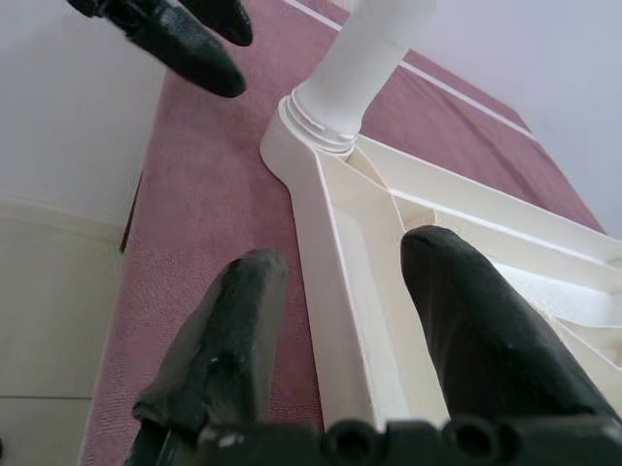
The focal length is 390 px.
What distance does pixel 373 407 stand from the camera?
0.433ft

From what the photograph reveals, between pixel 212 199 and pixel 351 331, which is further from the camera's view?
pixel 212 199

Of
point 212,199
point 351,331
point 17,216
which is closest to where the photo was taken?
point 351,331

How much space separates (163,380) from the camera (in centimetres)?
6.8

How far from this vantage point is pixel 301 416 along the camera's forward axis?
16.1cm

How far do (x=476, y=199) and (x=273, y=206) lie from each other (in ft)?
0.503

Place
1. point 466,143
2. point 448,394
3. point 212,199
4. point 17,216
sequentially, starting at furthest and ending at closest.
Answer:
point 17,216 → point 466,143 → point 212,199 → point 448,394

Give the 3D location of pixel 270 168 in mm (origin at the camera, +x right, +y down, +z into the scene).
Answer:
(-25, -36, 249)

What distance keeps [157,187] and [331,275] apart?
10.2 centimetres

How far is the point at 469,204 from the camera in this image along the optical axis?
29.1cm

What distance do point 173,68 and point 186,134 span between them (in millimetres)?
48

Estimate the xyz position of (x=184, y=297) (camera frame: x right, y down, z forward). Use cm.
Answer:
(-5.6, 3.2, 17.5)

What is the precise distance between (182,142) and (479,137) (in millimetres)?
481

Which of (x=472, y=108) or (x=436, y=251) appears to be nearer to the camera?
(x=436, y=251)

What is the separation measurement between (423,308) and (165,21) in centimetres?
16.8

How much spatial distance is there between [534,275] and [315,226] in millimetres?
231

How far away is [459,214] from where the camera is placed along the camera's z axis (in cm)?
29.6

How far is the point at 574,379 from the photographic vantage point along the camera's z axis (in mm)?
62

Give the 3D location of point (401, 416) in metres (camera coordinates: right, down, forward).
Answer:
(0.042, 0.089, 0.182)

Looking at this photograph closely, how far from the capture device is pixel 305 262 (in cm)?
20.4

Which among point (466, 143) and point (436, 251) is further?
point (466, 143)

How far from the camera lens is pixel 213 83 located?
20.5 cm

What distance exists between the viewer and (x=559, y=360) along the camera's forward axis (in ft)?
0.206
